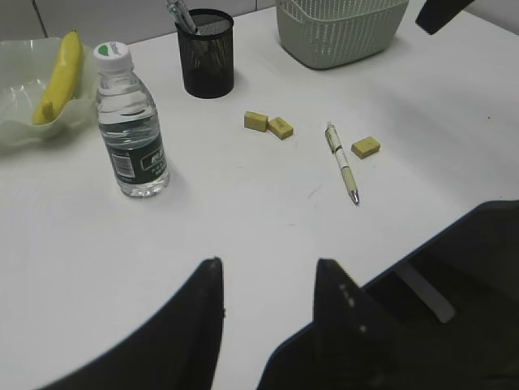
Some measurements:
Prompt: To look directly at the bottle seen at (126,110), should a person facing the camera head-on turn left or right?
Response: right

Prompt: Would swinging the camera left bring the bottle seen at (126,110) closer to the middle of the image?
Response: yes

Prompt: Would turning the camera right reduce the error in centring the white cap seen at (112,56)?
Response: no

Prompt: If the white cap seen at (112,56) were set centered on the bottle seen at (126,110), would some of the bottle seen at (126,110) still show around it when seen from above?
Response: yes

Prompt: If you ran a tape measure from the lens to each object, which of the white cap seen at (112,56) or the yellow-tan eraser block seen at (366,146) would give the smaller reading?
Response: the white cap

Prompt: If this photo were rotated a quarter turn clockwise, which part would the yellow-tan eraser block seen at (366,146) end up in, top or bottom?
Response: bottom

